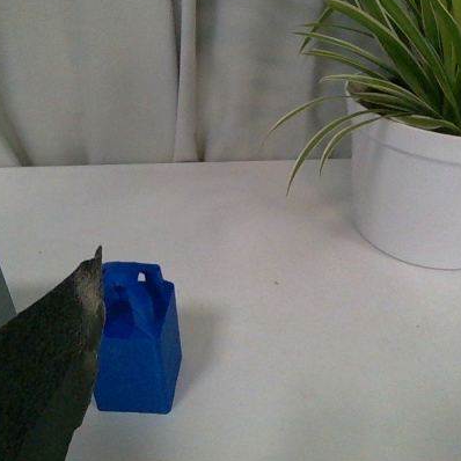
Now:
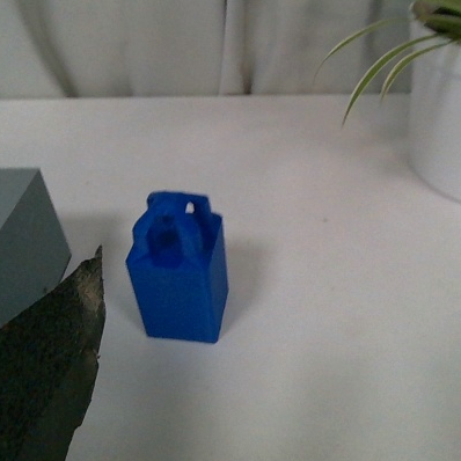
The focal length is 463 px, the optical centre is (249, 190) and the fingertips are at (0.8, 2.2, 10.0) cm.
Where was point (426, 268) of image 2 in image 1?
[373, 326]
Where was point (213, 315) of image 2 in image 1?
[166, 384]
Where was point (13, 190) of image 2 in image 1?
out of view
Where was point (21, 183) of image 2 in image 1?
out of view
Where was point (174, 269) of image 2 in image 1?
[126, 339]
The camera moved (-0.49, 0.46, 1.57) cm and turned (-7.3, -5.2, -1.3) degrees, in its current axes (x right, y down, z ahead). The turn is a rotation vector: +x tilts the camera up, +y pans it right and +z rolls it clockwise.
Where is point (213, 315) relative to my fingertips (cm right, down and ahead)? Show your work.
Match in image 1: (166, 384)
Lens distortion: small
With the camera's turn undone = (166, 384) rotated by (7.3, 5.2, 1.3) degrees = (208, 315)
Disparity in x = 208 - 213 = -5 px, too small to triangulate
Depth ≈ 26.8 cm
Right of the camera = (x - centre x) · depth / focal length = (213 - 249) · 26.8 / 463 = -2.1 cm
Down from the camera = (y - centre y) · depth / focal length = (315 - 190) · 26.8 / 463 = 7.2 cm
From the fingertips = (right, down, depth) - fingertips = (-2.1, 7.2, 26.8) - (0.8, 2.2, 10.0) = (-2.9, 5.0, 16.8) cm
Would closing now pinch that exact spot? no
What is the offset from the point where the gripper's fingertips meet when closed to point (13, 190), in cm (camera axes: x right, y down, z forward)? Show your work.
Match in image 1: out of view, so can't triangulate
Depth ≈ 27.2 cm
Right of the camera = (x - centre x) · depth / focal length = (13 - 249) · 27.2 / 463 = -13.9 cm
Down from the camera = (y - centre y) · depth / focal length = (190 - 190) · 27.2 / 463 = 0.0 cm
From the fingertips = (right, down, depth) - fingertips = (-13.9, 0.0, 27.2) - (0.8, 2.2, 10.0) = (-14.7, -2.2, 17.2) cm
Would closing now pinch that exact spot? no
